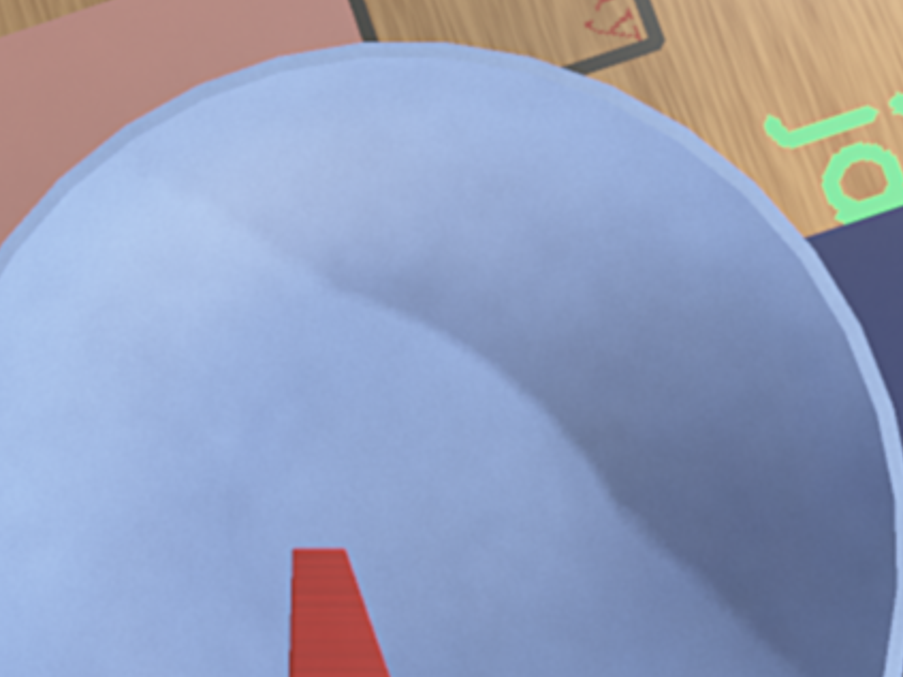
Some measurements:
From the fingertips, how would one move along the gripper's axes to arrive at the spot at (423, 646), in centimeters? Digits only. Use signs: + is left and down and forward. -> [-5.2, 8.0, 7.8]
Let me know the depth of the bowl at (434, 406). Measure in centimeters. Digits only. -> 21.8
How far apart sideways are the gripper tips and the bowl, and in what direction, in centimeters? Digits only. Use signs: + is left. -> -5.5
